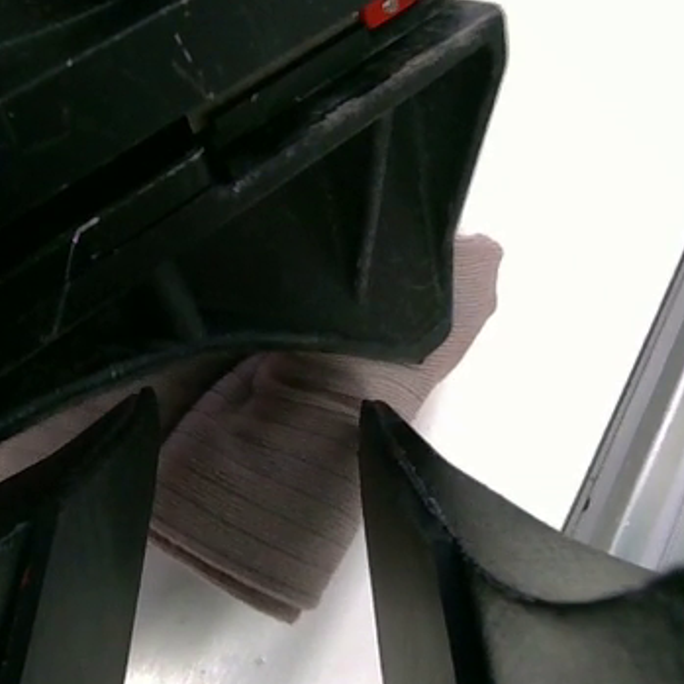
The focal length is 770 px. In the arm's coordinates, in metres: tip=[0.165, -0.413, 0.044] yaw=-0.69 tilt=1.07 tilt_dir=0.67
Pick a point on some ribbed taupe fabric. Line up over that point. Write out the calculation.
Ribbed taupe fabric: pixel (257, 504)
Going straight down, the gripper lands at: (233, 415)
Gap right in the picture ≈ 0.005 m
Gap up in the picture ≈ -0.018 m
Picture right, in the arm's axes = (cos(yaw), sin(yaw)) = (cos(-0.69), sin(-0.69)) = (0.771, -0.637)
Picture up, in the arm's axes = (-sin(yaw), cos(yaw)) = (0.637, 0.771)
Move = gap right · picture right + gap up · picture up = 0.005 · (0.771, -0.637) + (-0.018) · (0.637, 0.771) = (-0.008, -0.017) m
New position = tip + move = (0.165, -0.413) + (-0.008, -0.017) = (0.157, -0.430) m
Length of the move = √((-0.008)² + (-0.017)²) = 0.019 m
Lined up before the move (within 0.02 m)? 0.019 < 0.02, so yes
